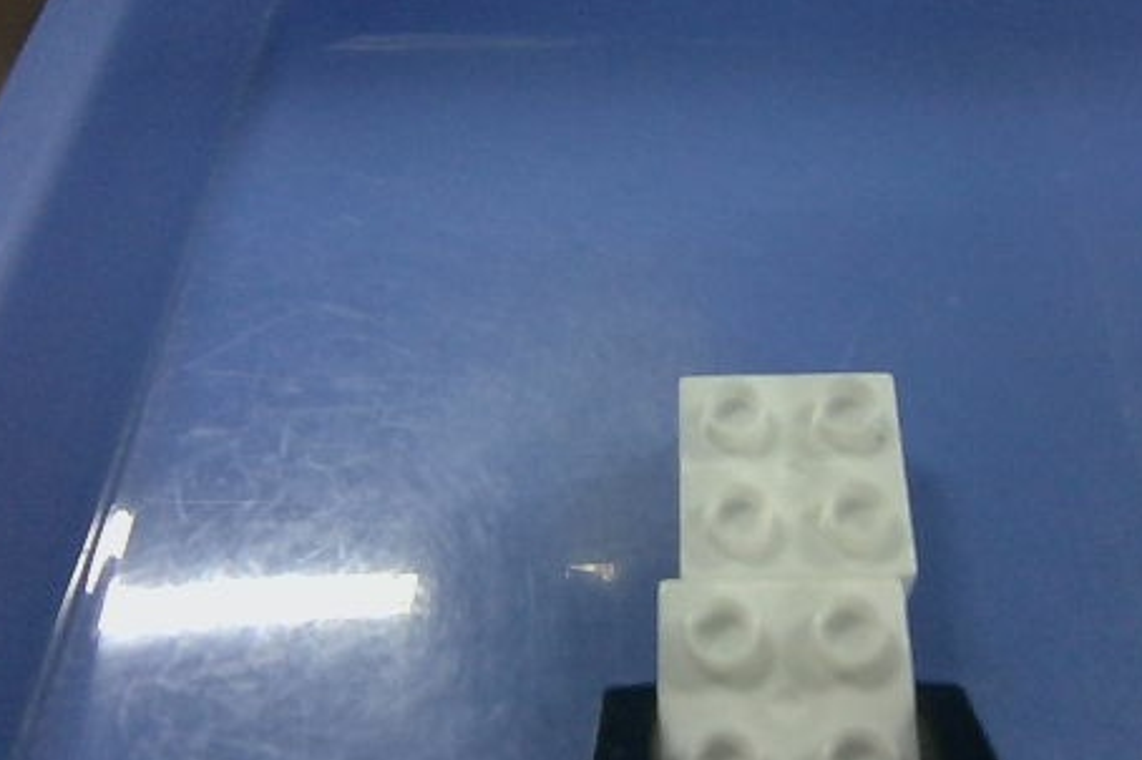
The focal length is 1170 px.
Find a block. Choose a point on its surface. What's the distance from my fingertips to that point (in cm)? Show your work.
Where the fingertips would meet: at (782, 758), depth: about 16.0 cm
Block: at (796, 489), depth: about 16.3 cm
Ahead = object depth - fingertip depth = 16.3 - 16.0 = 0.3 cm
Right of the fingertips: about 0.2 cm
Down from the fingertips: about -3.6 cm
Distance = sqrt(ahead^2 + right^2 + down^2) = sqrt(0.3^2 + 0.2^2 + (-3.6)^2) = 3.6 cm
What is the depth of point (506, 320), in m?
0.204
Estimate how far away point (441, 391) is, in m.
0.196
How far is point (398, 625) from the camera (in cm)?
17.3
